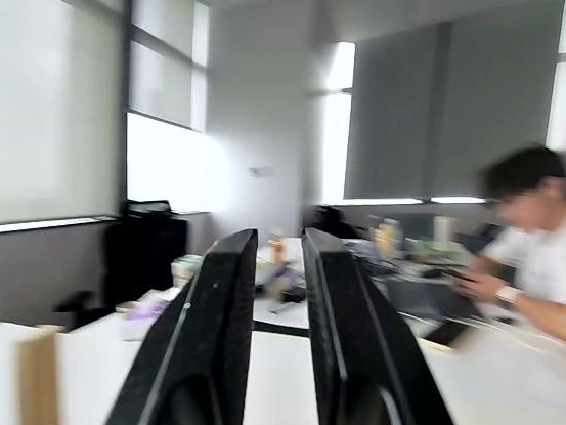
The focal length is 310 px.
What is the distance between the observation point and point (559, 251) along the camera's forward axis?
0.770m

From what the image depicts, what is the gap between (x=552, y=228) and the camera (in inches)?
32.52

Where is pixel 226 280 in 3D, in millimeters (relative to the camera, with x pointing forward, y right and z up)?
(67, -12, -15)

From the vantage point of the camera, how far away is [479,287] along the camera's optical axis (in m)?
0.838

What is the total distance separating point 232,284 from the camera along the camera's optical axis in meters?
0.066

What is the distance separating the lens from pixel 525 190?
0.837 m

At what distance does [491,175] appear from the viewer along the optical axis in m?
0.893

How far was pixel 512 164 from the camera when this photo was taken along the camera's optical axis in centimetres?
86.7

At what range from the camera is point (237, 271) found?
0.229 ft

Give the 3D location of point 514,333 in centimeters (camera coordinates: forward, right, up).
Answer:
(67.5, 51.8, -27.1)

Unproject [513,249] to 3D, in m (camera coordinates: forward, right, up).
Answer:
(0.970, 0.735, -0.118)

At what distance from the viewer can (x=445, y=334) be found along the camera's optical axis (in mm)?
664

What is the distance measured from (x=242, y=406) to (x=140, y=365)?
0.025m

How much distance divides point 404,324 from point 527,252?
1083 mm
